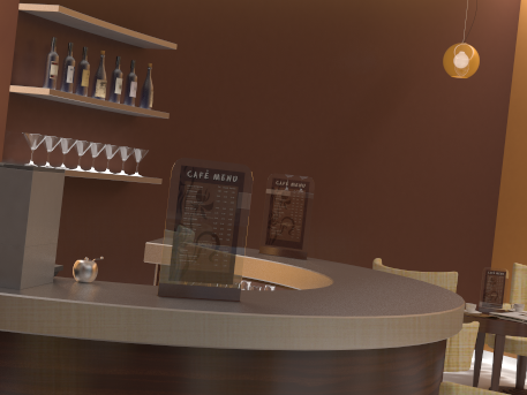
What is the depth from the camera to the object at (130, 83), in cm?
637.8
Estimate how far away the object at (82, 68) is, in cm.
592.6
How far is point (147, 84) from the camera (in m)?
6.490
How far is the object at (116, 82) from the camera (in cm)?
623.7
